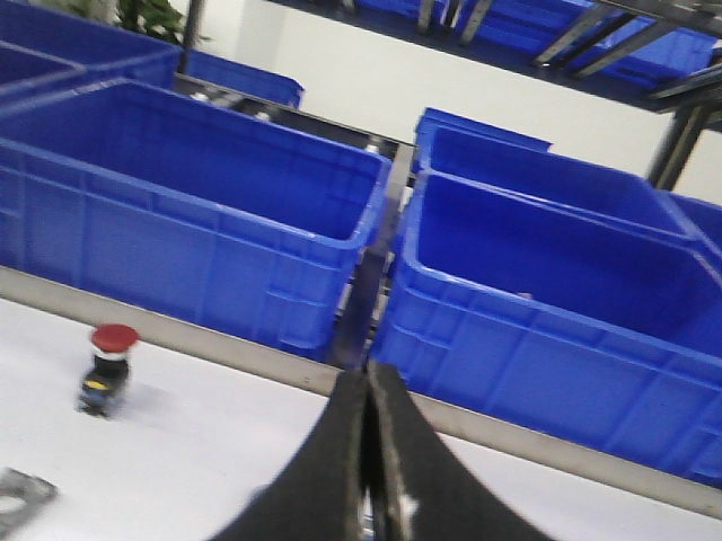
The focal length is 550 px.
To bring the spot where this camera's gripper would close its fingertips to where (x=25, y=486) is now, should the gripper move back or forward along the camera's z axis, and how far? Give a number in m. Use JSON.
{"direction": "forward", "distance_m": 0.273}

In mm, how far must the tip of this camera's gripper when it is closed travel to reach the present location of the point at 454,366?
485

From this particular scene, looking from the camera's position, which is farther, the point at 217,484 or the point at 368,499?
the point at 217,484

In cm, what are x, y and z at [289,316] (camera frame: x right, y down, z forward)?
(-7.2, 6.2, 58.8)

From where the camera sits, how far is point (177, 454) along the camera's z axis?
47.2 centimetres

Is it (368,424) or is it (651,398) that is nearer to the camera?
(368,424)

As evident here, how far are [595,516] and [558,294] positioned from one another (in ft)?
1.240

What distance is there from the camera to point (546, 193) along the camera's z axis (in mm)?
1103

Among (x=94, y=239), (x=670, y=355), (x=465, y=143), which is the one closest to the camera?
(x=670, y=355)

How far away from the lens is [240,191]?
0.855 metres

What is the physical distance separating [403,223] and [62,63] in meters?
0.560

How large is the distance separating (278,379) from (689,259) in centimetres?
60.4

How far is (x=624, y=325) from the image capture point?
859 mm

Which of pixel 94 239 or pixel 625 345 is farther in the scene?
pixel 94 239

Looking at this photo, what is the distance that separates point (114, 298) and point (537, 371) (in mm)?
457

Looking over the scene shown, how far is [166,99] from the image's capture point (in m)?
0.818

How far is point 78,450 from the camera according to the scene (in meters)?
0.447

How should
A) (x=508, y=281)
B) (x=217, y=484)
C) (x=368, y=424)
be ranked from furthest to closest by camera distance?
1. (x=508, y=281)
2. (x=217, y=484)
3. (x=368, y=424)

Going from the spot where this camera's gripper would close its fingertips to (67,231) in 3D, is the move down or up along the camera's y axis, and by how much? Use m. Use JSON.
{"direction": "up", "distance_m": 0.059}

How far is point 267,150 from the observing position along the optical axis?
32.48 inches

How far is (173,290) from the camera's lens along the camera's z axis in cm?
59.6

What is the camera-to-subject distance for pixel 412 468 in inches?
3.01

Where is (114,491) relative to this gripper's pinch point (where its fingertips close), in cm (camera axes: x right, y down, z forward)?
(-18.5, 14.4, 30.4)

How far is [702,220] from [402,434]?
1.153 metres

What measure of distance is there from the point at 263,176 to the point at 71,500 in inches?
21.03

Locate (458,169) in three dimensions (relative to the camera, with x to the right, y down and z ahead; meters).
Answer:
(0.200, -0.174, 1.101)

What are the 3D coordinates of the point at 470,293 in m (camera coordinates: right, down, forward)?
(0.110, 0.035, 0.540)
